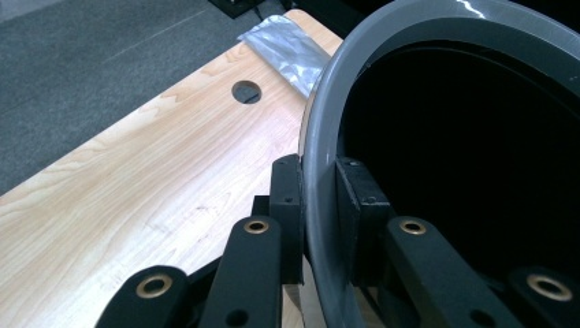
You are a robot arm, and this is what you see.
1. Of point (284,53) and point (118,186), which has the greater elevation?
Point (284,53).
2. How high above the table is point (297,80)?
2.6 cm.
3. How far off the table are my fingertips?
28.9 cm.
